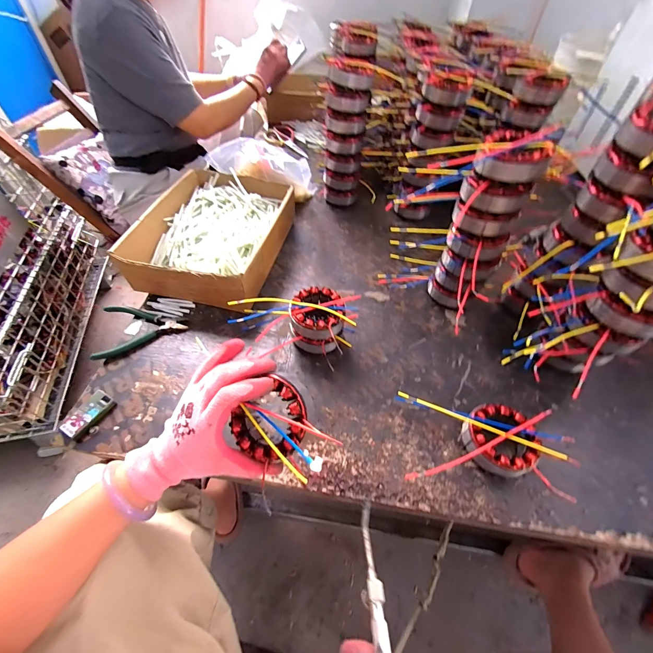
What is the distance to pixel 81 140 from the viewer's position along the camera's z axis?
3.159 feet

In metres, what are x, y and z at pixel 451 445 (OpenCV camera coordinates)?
(0.170, 0.164, 0.426)

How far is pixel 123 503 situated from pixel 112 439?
0.154 meters

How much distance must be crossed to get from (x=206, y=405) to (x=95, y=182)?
40.87 inches

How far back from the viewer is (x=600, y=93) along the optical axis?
0.792 meters

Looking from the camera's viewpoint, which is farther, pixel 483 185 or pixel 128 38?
pixel 128 38

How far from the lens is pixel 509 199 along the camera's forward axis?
0.424 metres

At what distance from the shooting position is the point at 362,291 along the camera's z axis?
61.2cm

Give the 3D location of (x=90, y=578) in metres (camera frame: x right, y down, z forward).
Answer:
(-0.235, 0.251, 0.286)

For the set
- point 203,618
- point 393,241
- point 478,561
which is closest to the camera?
point 203,618

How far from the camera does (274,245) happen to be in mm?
615

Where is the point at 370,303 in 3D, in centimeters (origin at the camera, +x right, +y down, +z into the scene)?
(8.1, -4.1, 58.7)

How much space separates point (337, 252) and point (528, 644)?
968 millimetres

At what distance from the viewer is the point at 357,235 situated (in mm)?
727

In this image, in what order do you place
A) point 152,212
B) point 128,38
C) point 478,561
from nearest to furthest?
point 152,212
point 128,38
point 478,561

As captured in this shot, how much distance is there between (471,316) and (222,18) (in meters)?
1.821

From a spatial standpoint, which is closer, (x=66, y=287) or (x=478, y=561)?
(x=478, y=561)

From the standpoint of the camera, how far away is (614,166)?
1.328 ft

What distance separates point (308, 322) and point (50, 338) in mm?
952

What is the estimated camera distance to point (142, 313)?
54.5 cm

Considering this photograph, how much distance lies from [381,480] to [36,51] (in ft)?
7.650

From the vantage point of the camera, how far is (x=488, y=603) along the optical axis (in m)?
0.733

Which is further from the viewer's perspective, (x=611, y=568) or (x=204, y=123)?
(x=204, y=123)
